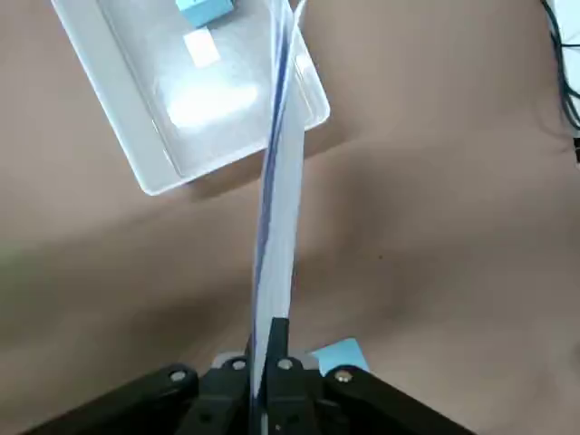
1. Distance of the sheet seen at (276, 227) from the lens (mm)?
Maybe 160 mm.
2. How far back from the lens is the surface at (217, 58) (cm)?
48.3 cm, roughly.
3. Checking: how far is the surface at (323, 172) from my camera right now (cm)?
Roughly 50.8 cm from the viewpoint.
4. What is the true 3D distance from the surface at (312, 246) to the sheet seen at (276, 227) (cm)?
Somewhere around 37.2 cm.
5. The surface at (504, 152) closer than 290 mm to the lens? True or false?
False.
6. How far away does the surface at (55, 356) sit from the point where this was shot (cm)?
Looks like 58.1 cm.
